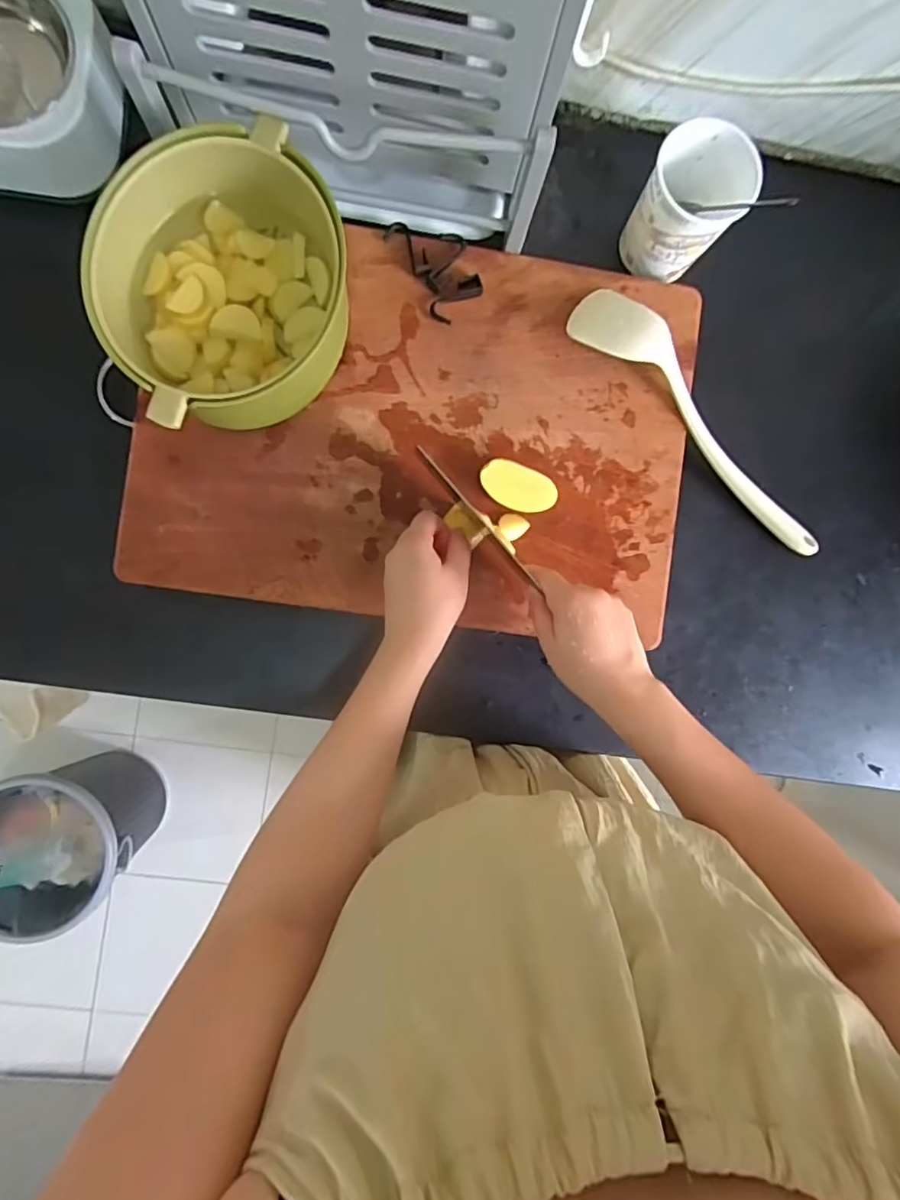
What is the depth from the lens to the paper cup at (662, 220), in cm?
51.0
